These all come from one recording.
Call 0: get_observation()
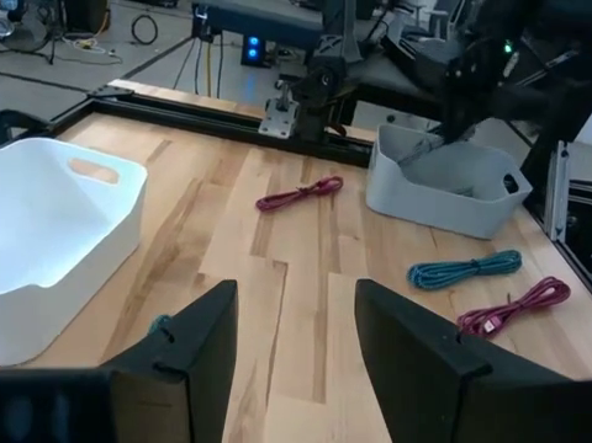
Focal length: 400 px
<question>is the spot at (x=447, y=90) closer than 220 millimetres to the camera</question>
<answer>No</answer>
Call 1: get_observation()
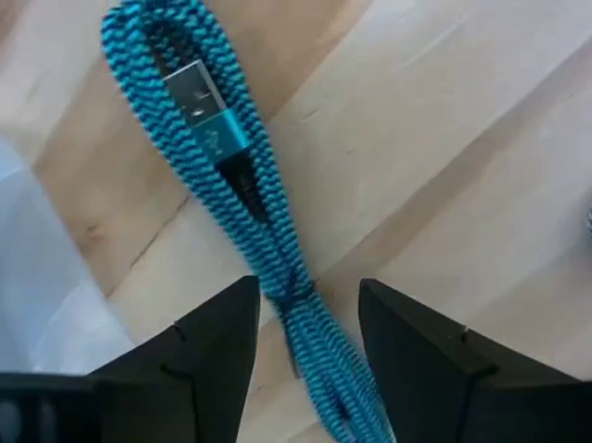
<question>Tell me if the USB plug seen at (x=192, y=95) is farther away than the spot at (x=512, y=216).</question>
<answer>No</answer>
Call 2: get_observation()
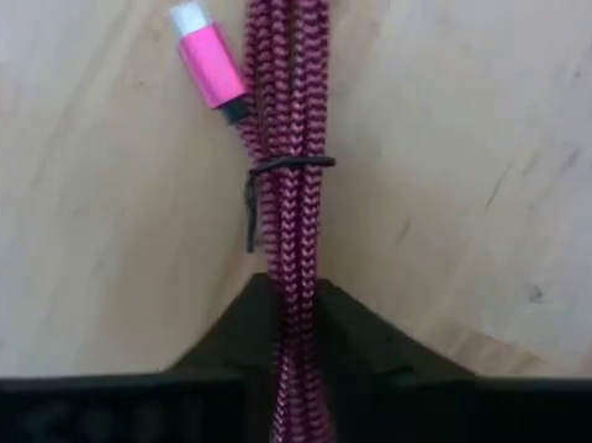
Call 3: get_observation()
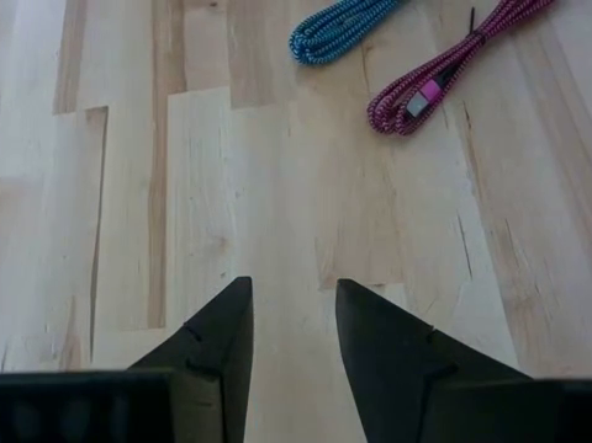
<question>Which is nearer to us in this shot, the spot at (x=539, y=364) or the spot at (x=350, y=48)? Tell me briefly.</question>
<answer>Closer: the spot at (x=539, y=364)</answer>
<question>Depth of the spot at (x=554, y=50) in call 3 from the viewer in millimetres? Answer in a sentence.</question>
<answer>The depth is 256 millimetres.</answer>
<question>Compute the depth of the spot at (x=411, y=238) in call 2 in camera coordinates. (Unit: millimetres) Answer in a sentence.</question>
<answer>It's about 109 millimetres away.</answer>
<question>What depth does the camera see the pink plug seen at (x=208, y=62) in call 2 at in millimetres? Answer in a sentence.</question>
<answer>It's 90 millimetres away.</answer>
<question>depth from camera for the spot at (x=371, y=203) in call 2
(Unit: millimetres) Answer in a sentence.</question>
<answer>The depth is 108 millimetres.</answer>
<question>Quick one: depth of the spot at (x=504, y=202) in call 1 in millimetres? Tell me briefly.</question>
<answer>Looks like 119 millimetres.</answer>
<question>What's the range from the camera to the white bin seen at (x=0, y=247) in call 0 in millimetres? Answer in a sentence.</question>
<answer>I'd estimate 355 millimetres.</answer>
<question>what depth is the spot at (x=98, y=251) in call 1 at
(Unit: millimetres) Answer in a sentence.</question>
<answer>I'd say 121 millimetres.</answer>
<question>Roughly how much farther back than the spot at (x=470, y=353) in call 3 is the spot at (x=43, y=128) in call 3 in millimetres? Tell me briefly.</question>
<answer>by 201 millimetres</answer>
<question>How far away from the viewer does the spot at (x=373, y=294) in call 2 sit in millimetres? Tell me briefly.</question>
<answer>110 millimetres, roughly.</answer>
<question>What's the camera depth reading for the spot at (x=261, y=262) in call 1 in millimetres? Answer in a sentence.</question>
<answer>The camera is 113 millimetres from the spot at (x=261, y=262) in call 1.</answer>
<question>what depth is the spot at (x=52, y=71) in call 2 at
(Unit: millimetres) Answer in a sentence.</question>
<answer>That's 101 millimetres.</answer>
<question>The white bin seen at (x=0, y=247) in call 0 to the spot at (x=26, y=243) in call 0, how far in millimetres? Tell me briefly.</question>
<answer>~22 millimetres</answer>
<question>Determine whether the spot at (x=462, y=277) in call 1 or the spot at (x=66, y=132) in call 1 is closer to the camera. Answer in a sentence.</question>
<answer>The spot at (x=66, y=132) in call 1 is nearer.</answer>
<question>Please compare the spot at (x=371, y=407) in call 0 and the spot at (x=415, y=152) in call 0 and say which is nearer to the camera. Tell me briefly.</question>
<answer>The spot at (x=371, y=407) in call 0, I think.</answer>
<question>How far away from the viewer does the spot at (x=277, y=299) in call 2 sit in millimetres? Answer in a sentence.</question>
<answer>It's roughly 93 millimetres from the lens.</answer>
